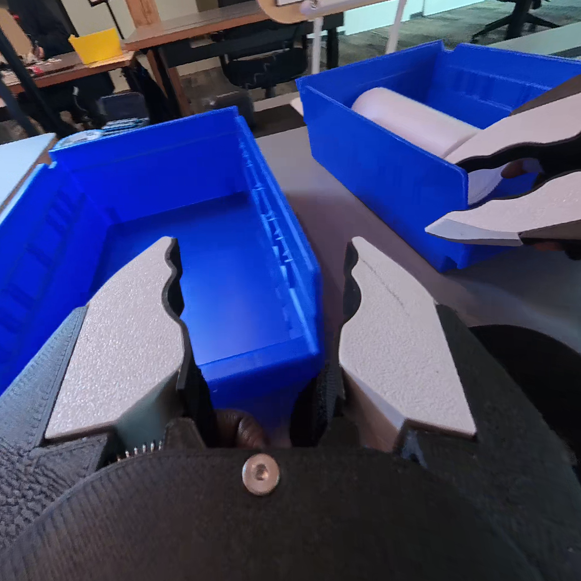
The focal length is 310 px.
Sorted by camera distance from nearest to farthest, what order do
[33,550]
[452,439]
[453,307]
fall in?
[33,550], [452,439], [453,307]

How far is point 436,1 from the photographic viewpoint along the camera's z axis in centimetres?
394.3

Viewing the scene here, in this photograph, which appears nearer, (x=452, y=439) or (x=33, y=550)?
(x=33, y=550)

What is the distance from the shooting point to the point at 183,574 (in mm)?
43

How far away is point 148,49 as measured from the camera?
1440 millimetres

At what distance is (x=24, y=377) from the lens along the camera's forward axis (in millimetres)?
66

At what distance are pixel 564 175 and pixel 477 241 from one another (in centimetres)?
5.1

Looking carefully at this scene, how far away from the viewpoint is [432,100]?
1.424ft

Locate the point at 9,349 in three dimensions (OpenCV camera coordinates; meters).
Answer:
(-0.190, 0.039, 0.197)

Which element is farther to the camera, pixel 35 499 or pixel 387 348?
pixel 387 348

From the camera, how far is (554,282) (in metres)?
0.26

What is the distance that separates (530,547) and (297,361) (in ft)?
0.44

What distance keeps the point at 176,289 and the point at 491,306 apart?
0.24 metres

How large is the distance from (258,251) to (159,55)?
6.111 feet

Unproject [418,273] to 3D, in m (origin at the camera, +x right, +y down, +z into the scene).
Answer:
(0.109, -0.018, 0.279)

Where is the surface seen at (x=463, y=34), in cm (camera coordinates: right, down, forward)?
(182.5, -275.6, 321.2)

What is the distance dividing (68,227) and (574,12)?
16.475ft

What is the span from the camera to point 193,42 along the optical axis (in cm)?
147.8

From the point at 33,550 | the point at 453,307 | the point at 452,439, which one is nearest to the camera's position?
the point at 33,550

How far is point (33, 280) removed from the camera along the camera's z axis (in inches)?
9.11

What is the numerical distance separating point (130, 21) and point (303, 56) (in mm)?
4234

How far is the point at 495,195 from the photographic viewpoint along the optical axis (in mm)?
320
